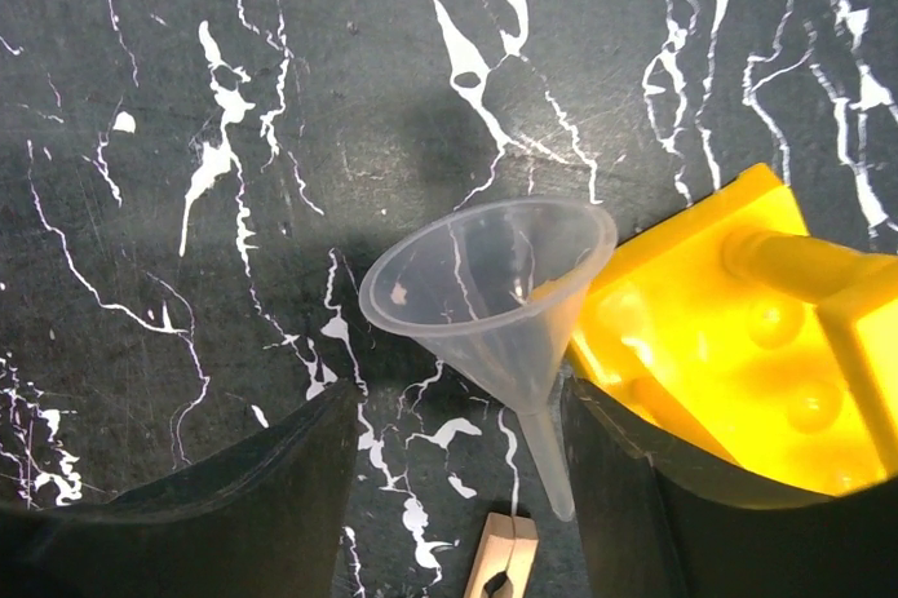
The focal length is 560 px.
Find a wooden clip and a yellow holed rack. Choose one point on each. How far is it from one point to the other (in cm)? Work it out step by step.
Wooden clip: pixel (509, 536), depth ≈ 17.9 cm
Yellow holed rack: pixel (814, 355), depth ≈ 16.3 cm
Gap across the image ≈ 10.6 cm
Depth gap = 17.9 - 16.3 = 1.6 cm
Distance = √(gap across the image² + depth gap²) = √(10.6² + 1.6²) = 10.7 cm
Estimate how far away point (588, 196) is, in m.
0.165
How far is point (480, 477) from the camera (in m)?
0.187
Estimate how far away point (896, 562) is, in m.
0.038
